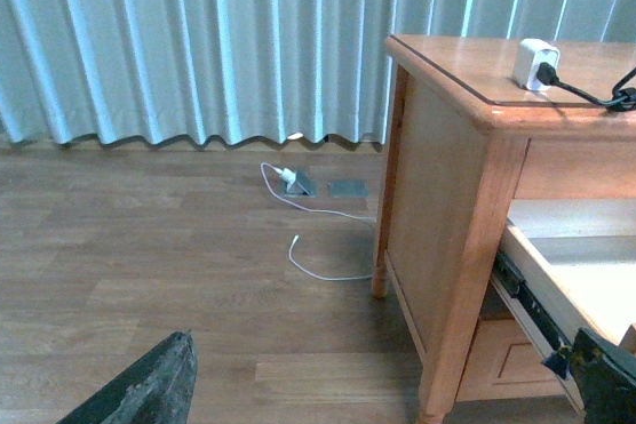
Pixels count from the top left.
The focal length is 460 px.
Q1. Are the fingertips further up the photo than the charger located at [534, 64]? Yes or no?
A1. No.

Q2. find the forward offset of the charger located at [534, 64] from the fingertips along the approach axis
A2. That'd be 36.0cm.

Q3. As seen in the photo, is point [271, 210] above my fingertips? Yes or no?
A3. Yes.

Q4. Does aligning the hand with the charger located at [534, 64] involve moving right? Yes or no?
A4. yes

